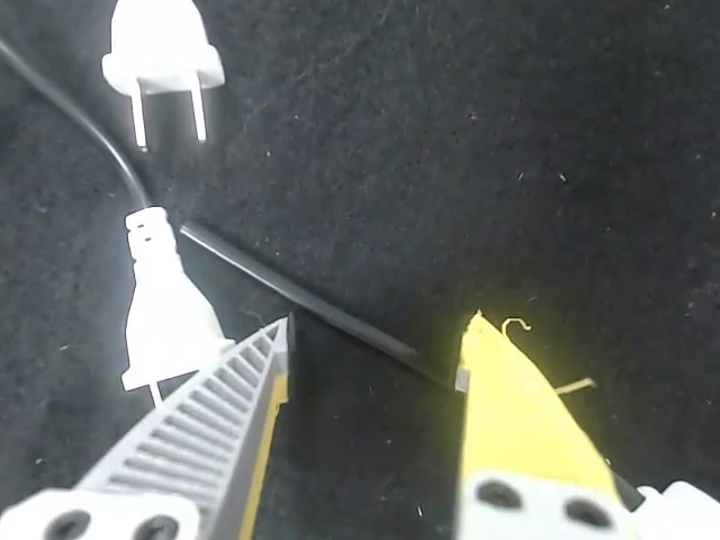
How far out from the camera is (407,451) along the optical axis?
0.128m

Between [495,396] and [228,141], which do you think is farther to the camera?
[228,141]

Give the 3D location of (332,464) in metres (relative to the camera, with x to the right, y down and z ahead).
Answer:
(-0.003, 0.050, 0.127)

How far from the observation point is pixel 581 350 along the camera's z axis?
130 mm

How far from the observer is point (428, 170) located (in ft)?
0.413

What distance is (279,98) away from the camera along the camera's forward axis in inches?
4.83

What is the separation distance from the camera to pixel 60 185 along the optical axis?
119 millimetres

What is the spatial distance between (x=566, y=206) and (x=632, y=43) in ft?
0.145

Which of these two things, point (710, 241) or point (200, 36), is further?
point (710, 241)

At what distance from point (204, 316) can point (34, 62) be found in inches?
2.71

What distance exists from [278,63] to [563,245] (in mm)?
83

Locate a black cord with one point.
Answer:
(332, 314)

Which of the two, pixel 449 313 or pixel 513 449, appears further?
pixel 449 313

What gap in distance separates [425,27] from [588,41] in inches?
1.62

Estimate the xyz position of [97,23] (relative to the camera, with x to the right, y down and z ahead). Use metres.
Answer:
(-0.057, -0.055, 0.117)

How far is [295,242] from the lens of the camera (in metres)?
0.124

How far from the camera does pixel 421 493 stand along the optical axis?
129 millimetres

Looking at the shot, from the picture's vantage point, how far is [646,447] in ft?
0.433
